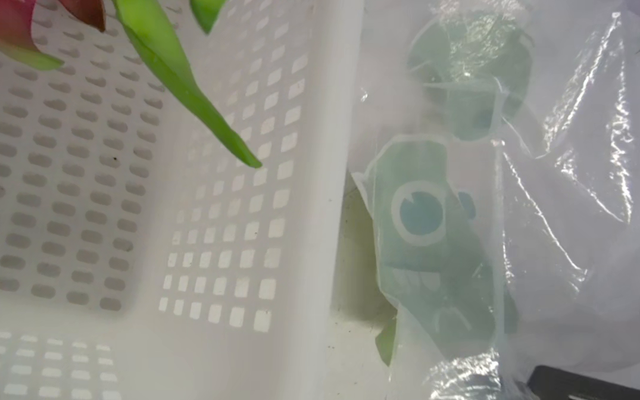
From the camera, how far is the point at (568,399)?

226 millimetres

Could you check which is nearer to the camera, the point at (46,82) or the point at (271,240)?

The point at (271,240)

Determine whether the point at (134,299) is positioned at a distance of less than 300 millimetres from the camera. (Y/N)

Y

